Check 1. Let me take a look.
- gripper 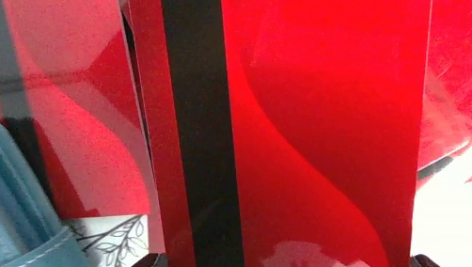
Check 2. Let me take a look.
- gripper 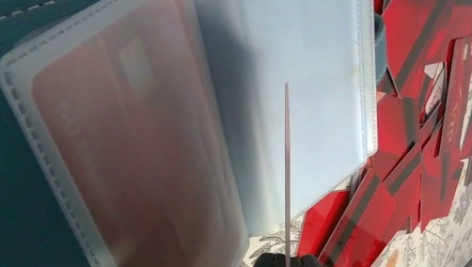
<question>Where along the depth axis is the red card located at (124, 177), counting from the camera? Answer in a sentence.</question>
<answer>It's about 0.077m away.</answer>
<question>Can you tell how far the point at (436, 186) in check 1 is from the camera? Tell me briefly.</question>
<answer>Roughly 0.125m.</answer>
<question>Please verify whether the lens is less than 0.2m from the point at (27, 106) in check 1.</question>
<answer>Yes</answer>
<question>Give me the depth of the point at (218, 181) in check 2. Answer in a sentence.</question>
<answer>It's about 0.117m away.</answer>
